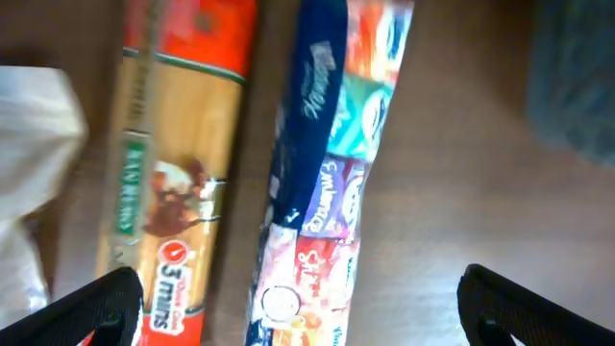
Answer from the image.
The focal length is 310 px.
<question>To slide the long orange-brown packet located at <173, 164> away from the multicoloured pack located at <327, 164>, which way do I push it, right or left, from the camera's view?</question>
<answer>Left</answer>
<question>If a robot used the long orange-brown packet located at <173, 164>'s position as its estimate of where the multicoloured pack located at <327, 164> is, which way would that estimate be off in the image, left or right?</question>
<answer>Left</answer>
